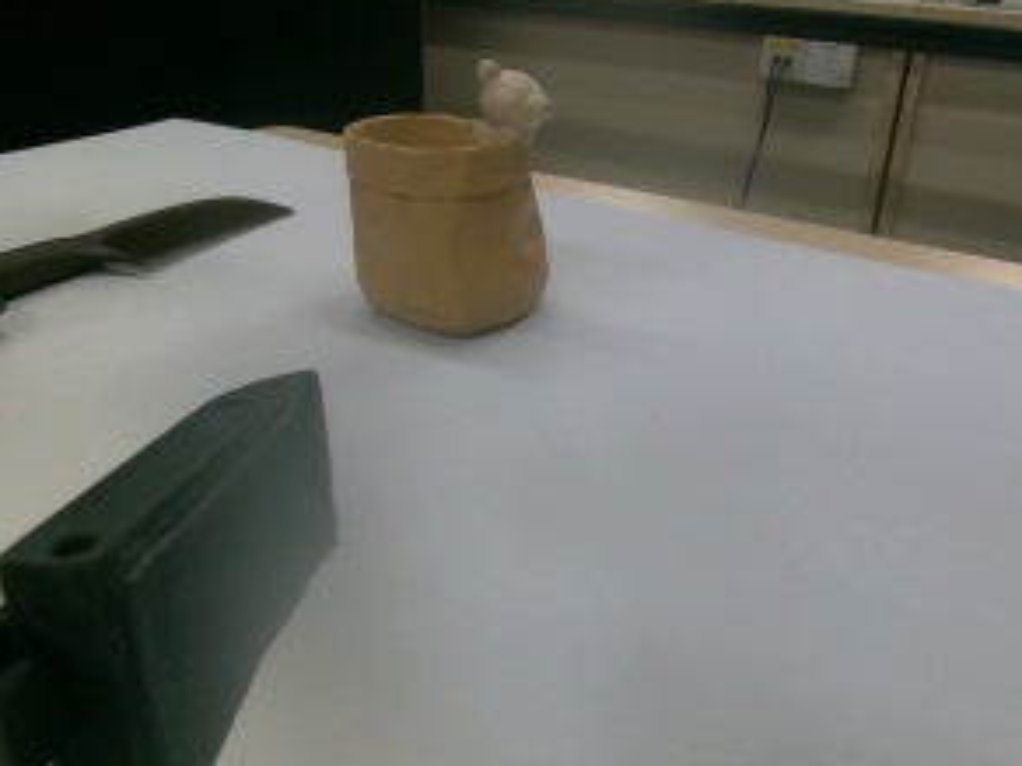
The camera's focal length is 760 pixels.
Determine the physical width of the cup near [449, 229]. (Unit: metres) A rough figure will do.
Answer:
About 0.07 m.
The cup near [449, 229] and the wall socket near [820, 61]: which one is nearer to the camera?
Answer:
The cup, it seems.
